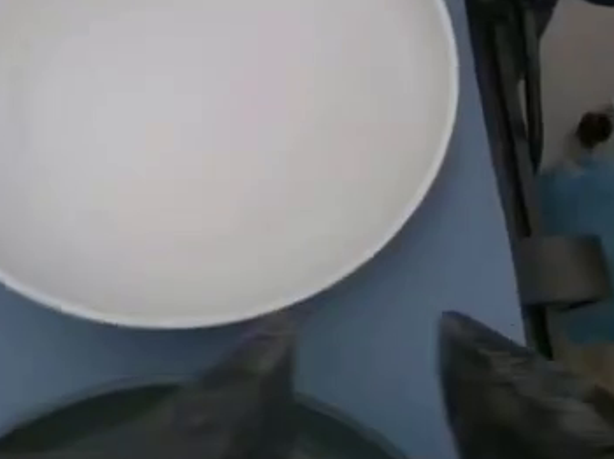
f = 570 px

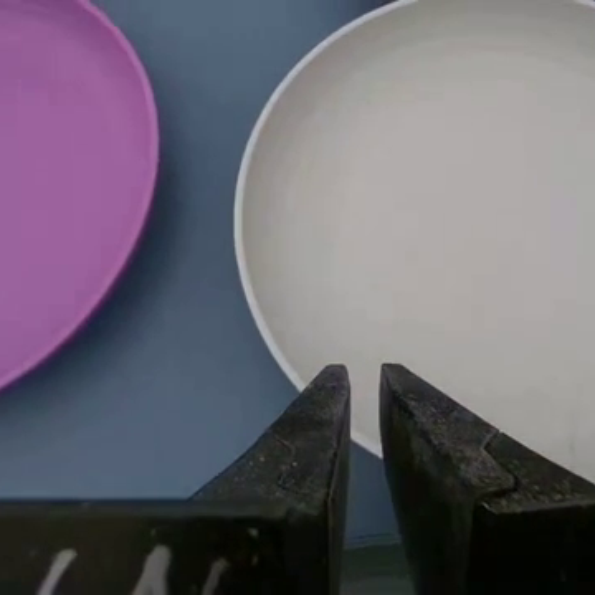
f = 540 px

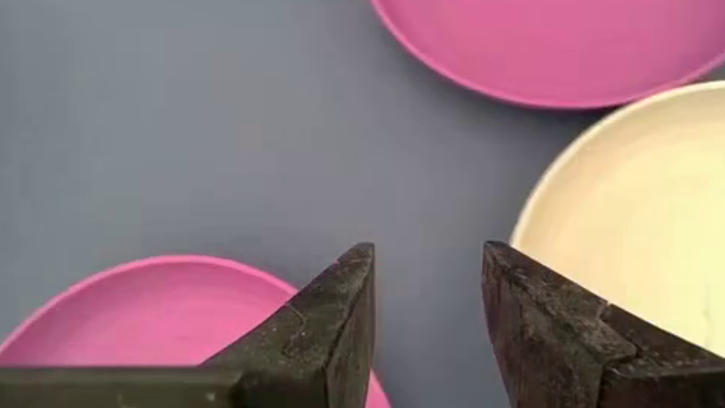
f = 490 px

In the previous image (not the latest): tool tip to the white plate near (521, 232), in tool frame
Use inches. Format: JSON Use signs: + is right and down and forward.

{"right_in": 3, "down_in": 0, "forward_in": 4}

